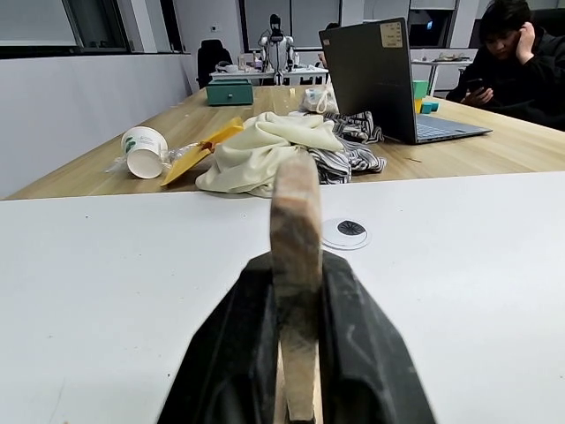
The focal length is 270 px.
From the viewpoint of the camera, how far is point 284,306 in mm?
72

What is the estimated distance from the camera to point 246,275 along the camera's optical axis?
2.83 inches

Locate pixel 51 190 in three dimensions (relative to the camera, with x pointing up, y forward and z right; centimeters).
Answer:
(6.4, 39.2, -35.3)

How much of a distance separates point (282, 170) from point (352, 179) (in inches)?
12.93

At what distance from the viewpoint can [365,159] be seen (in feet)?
1.28

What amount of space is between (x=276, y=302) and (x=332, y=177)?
306 mm

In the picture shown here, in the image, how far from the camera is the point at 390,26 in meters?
0.42

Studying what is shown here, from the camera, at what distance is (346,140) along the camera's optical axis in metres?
0.50

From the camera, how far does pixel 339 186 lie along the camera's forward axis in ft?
0.99

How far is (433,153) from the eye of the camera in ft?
1.53

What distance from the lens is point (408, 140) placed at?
510mm

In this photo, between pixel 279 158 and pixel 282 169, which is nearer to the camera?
pixel 282 169

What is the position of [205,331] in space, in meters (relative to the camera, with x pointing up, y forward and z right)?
(-0.022, 0.060, -0.020)

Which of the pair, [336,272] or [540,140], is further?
[540,140]

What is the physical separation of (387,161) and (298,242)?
423mm

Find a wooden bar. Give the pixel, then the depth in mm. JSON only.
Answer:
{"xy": [297, 204], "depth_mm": 60}

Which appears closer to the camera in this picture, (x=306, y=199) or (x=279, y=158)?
(x=306, y=199)

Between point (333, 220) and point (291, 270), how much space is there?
18.6cm
